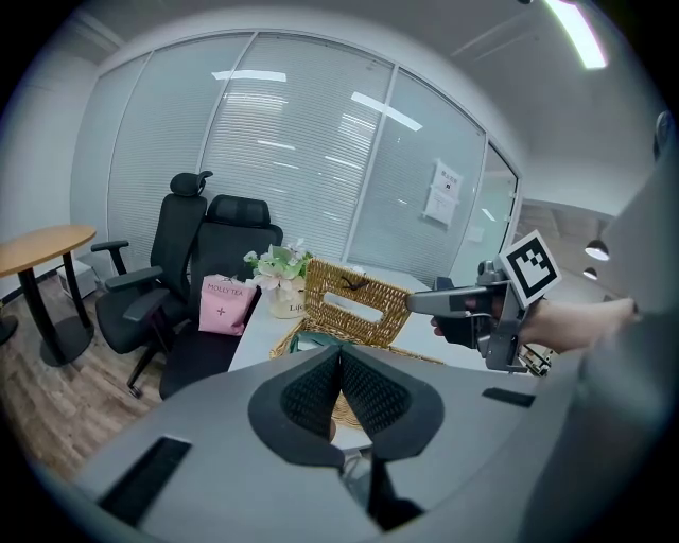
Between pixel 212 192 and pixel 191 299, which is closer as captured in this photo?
pixel 191 299

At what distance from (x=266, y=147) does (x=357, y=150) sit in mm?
574

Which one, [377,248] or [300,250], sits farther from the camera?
[377,248]

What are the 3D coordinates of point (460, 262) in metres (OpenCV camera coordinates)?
(1.250, -0.069, 1.397)

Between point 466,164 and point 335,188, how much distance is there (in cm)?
126.2

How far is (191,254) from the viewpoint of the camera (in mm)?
662

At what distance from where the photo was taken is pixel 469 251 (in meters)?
1.427

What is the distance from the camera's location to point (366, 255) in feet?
3.837

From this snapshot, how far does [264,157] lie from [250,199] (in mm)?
282

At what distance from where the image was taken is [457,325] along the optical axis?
182 mm

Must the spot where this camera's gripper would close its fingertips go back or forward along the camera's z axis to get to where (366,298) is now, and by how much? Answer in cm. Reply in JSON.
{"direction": "forward", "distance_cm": 12.4}

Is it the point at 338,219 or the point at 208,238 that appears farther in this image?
the point at 338,219

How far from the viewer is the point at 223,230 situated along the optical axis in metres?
0.749

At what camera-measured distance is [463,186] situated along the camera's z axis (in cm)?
113.4

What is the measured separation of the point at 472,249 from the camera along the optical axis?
1432mm

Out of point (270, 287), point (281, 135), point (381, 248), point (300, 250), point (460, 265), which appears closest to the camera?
point (270, 287)

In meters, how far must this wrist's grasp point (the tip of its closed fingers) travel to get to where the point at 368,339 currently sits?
0.165

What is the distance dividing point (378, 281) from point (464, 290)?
112 millimetres

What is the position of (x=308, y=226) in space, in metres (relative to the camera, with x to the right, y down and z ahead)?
(-0.194, -0.279, 1.012)

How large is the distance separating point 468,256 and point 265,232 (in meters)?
1.903

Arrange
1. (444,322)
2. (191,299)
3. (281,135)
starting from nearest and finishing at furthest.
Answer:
(444,322), (191,299), (281,135)

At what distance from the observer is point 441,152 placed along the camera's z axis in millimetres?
1005

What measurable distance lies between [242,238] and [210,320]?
0.461 metres

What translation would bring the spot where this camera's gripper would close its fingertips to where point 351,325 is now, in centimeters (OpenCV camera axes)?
(1.5, 4.1, 15.2)

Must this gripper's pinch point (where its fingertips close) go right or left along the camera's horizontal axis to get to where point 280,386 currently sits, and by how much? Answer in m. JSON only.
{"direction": "left", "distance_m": 0.030}

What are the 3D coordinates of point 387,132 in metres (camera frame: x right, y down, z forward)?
(0.352, -0.975, 0.902)

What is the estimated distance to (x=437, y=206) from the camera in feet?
3.744
